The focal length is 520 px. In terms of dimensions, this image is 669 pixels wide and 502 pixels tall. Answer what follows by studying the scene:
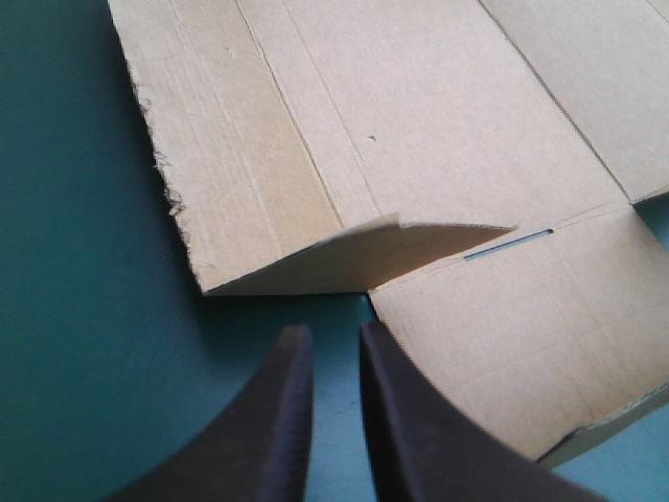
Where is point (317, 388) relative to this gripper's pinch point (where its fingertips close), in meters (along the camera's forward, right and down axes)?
(0.124, -0.008, 0.045)

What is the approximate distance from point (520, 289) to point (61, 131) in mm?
270

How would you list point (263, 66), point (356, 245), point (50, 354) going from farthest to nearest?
point (263, 66)
point (50, 354)
point (356, 245)

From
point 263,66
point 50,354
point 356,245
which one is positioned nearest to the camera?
point 356,245

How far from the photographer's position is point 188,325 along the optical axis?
0.822 feet

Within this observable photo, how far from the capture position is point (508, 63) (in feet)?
1.20

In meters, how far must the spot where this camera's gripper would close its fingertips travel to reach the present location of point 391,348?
0.02

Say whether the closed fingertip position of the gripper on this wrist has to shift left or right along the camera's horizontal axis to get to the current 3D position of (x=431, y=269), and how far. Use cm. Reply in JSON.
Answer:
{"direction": "right", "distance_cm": 5.3}

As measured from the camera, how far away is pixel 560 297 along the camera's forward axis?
0.28 meters

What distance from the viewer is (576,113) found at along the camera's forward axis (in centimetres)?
34.9

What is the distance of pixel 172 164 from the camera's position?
0.23 metres

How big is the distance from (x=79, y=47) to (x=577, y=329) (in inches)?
13.18

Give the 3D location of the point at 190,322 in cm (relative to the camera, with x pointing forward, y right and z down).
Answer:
(25.1, -6.8, 4.7)

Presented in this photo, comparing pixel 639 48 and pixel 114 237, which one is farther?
pixel 639 48

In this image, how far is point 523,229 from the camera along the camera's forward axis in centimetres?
30.0

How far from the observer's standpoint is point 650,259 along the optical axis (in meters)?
0.30

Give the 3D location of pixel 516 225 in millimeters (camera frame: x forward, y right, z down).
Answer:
(301, 108, 0)

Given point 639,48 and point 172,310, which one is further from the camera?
point 639,48

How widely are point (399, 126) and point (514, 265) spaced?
4.33 inches

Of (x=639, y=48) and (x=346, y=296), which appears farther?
(x=639, y=48)

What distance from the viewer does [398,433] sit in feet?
0.24

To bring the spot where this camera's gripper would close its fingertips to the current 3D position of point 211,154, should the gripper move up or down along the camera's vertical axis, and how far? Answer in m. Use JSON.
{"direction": "up", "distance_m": 0.067}

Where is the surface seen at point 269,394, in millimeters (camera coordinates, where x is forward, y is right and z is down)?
(86, -10, 28)

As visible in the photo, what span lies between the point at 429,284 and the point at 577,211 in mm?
108

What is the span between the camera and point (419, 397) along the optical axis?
0.08m

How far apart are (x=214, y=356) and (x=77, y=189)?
0.12m

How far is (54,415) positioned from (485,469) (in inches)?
8.65
